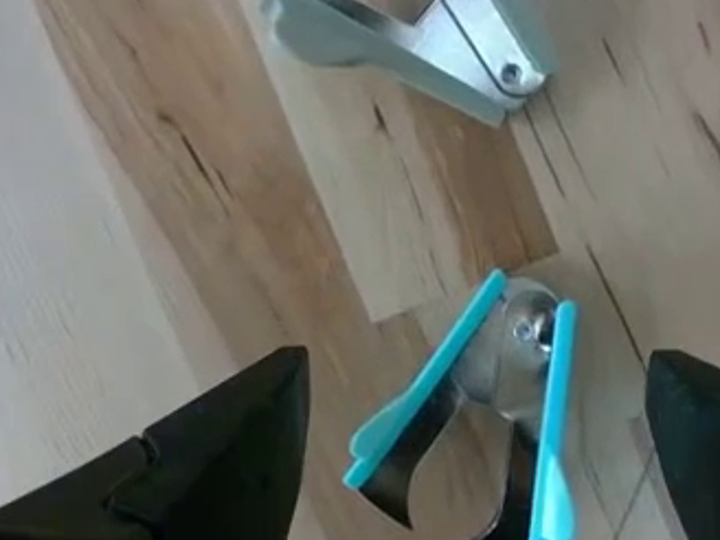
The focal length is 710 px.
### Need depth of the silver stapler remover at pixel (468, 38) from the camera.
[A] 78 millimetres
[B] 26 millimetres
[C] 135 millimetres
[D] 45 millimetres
C

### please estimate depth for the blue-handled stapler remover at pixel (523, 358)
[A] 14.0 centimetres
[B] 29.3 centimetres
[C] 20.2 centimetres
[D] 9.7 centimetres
A

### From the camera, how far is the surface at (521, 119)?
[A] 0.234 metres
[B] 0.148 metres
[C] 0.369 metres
B

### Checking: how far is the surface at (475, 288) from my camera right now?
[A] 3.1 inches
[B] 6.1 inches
B

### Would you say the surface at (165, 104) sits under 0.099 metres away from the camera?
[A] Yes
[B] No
B

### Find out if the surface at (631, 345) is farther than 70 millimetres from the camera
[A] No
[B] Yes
B

